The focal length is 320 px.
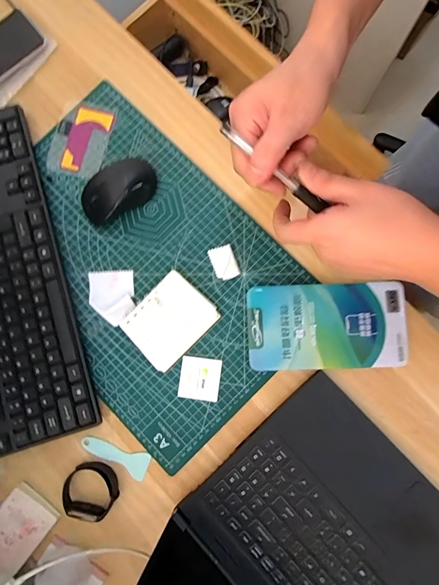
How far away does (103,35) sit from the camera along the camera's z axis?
473mm

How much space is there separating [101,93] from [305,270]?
376 millimetres

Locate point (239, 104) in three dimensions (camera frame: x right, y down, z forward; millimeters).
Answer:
(16, -152, 258)

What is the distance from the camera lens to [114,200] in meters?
0.398

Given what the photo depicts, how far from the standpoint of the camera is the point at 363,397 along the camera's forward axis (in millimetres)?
394

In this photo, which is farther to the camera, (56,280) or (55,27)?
(55,27)

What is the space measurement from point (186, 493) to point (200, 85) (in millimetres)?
638

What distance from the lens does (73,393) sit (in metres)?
0.384

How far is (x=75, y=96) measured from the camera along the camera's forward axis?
0.456 metres

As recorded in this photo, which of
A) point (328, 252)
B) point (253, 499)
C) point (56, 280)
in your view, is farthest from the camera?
point (56, 280)

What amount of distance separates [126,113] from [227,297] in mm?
292

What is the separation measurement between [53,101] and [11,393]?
1.302ft

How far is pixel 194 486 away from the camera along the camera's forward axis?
0.384m

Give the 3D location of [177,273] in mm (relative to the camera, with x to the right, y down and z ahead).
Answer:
(-53, -24, 407)

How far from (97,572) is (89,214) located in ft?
1.445

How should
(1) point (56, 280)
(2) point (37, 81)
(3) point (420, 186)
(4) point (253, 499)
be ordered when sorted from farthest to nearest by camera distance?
(3) point (420, 186)
(2) point (37, 81)
(1) point (56, 280)
(4) point (253, 499)

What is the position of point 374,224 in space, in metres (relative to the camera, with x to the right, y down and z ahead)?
(0.114, -0.050, 0.236)

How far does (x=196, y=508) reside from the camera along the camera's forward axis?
370 mm

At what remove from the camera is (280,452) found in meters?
0.372

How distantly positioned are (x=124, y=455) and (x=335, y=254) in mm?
343

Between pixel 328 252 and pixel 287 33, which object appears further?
pixel 287 33

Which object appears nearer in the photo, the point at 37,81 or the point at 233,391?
the point at 233,391

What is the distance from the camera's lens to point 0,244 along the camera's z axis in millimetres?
407
